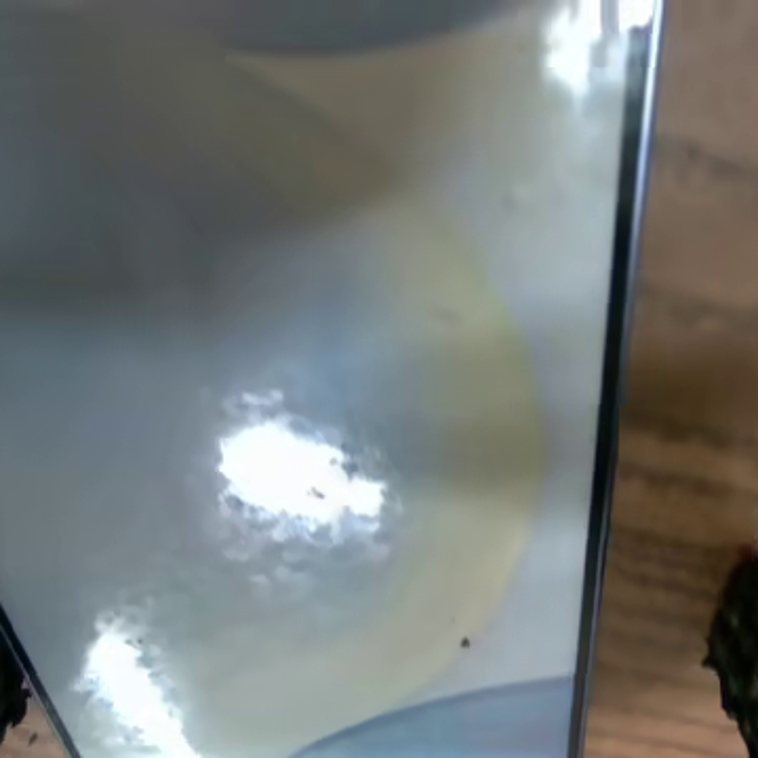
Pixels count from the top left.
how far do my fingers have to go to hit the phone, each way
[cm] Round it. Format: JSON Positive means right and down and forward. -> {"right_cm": -1, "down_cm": -6, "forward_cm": 0}
